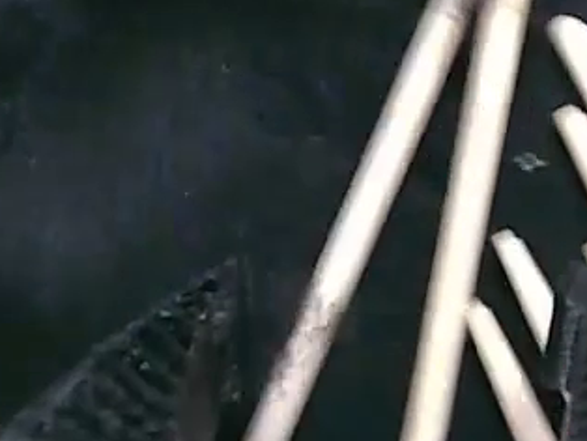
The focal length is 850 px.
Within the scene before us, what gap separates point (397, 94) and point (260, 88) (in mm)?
25

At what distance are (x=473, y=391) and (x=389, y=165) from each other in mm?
42

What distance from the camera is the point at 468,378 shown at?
0.483 feet

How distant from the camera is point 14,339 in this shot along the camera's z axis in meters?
0.162

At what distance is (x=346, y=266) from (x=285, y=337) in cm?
1.7

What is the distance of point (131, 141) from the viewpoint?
0.159 metres

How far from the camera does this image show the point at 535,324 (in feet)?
0.474

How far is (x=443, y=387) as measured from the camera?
14.7 cm

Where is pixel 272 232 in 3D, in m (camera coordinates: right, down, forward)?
(-0.004, 0.002, 0.154)

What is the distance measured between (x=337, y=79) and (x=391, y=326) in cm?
4.5

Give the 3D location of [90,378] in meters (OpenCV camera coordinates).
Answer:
(-0.025, 0.019, 0.107)

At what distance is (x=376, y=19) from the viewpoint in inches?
5.96

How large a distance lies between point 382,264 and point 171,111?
48 millimetres

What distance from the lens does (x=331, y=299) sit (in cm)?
15.0

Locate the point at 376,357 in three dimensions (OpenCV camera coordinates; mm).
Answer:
(15, 24, 149)

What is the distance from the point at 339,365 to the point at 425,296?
1.9 cm

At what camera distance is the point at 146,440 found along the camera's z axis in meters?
0.098

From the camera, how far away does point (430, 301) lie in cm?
14.8
